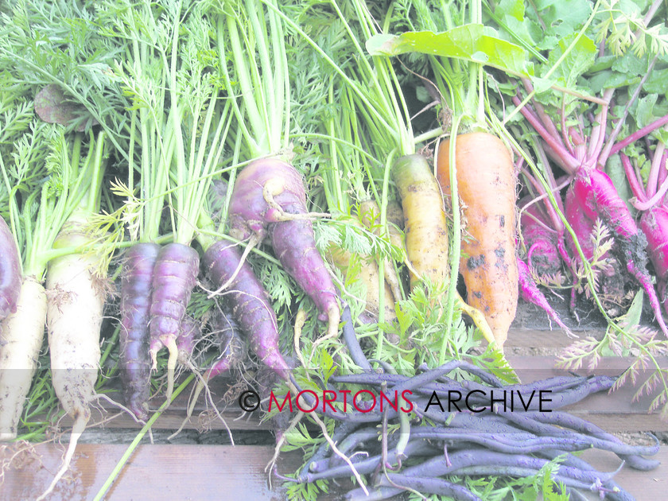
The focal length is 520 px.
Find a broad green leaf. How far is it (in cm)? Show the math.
Pixel: (456, 48)
Edges: (370, 38), (524, 54)
Size in the image = √((524 − 370)² + (54 − 38)²) = 155 px
Actual size ≈ 10.4 cm
Distance = focal length × actual size ÷ size in the image = 520 × 10.4 ÷ 155 = 34.9 cm
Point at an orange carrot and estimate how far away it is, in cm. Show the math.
Pixel: (486, 224)
Edges: (473, 132), (502, 347)
Size in the image = √((502 − 473)² + (347 − 132)²) = 217 px
Actual size ≈ 14.9 cm
Distance = focal length × actual size ÷ size in the image = 520 × 14.9 ÷ 217 = 35.7 cm
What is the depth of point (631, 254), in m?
0.359
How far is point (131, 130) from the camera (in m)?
0.347
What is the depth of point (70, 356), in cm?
29.8
